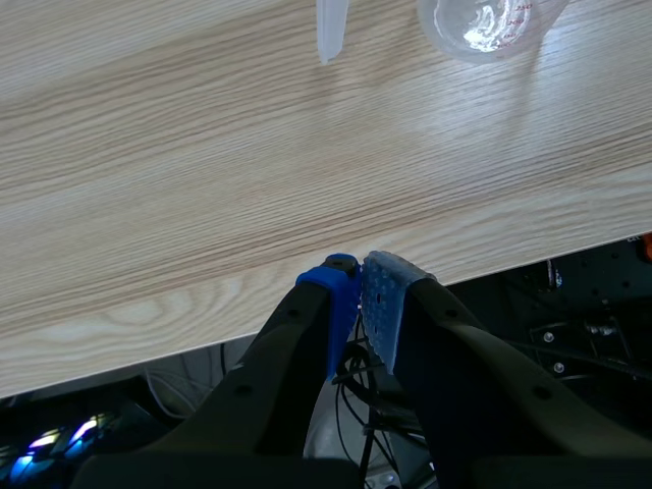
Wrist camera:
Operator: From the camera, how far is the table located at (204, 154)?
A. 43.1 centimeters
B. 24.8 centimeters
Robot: B
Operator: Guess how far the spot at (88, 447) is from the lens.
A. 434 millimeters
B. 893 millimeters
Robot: B
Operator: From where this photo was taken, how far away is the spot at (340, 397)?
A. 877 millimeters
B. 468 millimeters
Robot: A
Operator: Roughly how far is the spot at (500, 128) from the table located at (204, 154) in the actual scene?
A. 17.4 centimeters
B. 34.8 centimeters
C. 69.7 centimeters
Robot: A
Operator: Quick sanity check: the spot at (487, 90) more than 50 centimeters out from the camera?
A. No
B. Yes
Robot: A
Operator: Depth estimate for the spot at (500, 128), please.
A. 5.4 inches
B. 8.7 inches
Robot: B
